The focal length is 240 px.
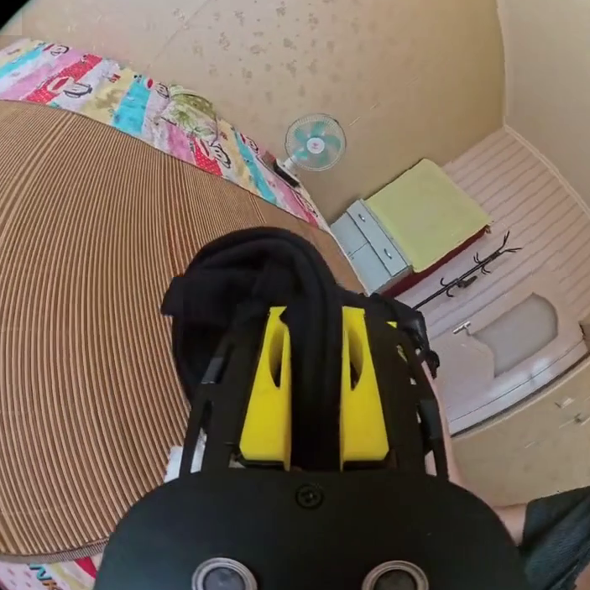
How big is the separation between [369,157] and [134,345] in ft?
7.811

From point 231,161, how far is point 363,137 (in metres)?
1.397

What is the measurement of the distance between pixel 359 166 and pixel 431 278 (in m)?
1.388

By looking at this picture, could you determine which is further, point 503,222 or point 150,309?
point 503,222

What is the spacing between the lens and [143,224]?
43.4 centimetres

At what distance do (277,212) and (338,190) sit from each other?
4.940 ft

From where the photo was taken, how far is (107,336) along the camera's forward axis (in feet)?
0.874

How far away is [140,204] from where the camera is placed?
0.453m

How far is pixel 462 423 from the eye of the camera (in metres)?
1.955

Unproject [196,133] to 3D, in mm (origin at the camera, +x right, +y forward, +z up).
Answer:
(-469, 916, 750)

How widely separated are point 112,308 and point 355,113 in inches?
81.05

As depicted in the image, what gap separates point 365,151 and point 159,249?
2.139m

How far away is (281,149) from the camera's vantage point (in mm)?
1660

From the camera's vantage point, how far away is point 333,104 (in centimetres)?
143.5

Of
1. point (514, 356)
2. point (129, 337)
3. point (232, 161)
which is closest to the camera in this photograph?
point (129, 337)

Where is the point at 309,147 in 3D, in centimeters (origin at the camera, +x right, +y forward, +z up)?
(7.3, 139.2, 96.7)

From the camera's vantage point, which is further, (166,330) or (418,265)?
(418,265)

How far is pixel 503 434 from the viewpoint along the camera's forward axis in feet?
3.237

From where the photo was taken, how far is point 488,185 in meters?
1.990

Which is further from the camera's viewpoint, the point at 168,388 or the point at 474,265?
the point at 474,265

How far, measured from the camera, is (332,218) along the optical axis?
8.425 ft

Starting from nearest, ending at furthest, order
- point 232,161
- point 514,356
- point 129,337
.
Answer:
point 129,337, point 232,161, point 514,356

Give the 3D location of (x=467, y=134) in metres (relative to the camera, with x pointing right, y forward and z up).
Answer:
(1.916, 1.913, 1.917)
